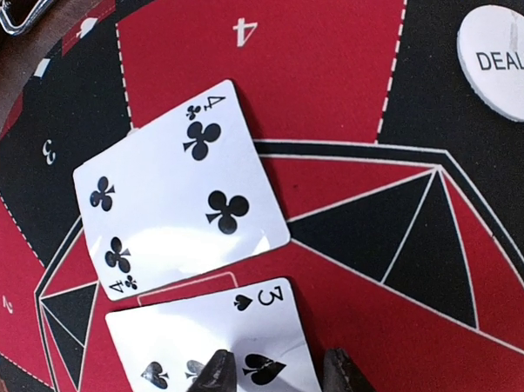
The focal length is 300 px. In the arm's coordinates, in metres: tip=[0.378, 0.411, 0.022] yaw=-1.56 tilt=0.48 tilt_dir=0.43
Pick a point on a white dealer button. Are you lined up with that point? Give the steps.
White dealer button: pixel (506, 61)
Spot straight below the gripper: (279, 362)
Offset right in the picture ≈ 0.086 m
Offset up in the picture ≈ 0.105 m
Picture right, in the arm's axes = (cos(yaw), sin(yaw)) = (cos(-1.56), sin(-1.56)) = (0.011, -1.000)
Picture up, in the arm's axes = (-sin(yaw), cos(yaw)) = (1.000, 0.011)
Move = offset right × picture right + offset up × picture up = 0.086 × (0.011, -1.000) + 0.105 × (1.000, 0.011) = (0.106, -0.085) m
Goal = tip + move = (0.378, 0.411) + (0.106, -0.085) = (0.484, 0.326) m
Length of the move = √(0.106² + (-0.085)²) = 0.136 m
Lined up (within 0.02 m)? 0.136 ≥ 0.02, so no
